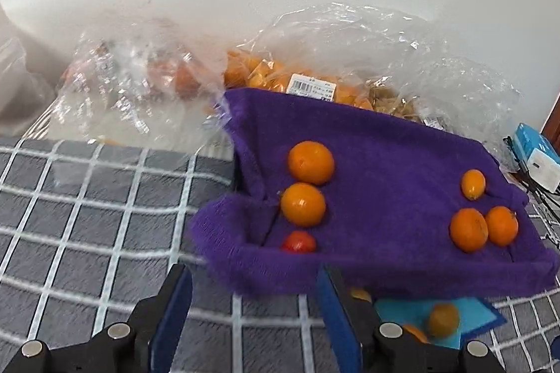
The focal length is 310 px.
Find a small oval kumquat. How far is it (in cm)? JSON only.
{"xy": [473, 184], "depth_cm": 27.9}
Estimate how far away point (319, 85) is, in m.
0.36
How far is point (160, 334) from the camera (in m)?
0.07
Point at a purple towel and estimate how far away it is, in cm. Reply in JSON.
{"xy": [384, 167], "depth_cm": 30.2}
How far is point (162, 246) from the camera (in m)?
0.20
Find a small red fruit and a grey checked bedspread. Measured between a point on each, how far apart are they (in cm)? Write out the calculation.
Small red fruit: pixel (298, 242), depth: about 19.1 cm
Grey checked bedspread: pixel (59, 222), depth: about 19.4 cm
Difference in the image plane: about 17.3 cm
Depth difference = 19.4 - 19.1 = 0.3 cm
Distance = sqrt(difference in the image plane^2 + depth difference^2) = sqrt(17.3^2 + 0.3^2) = 17.3 cm
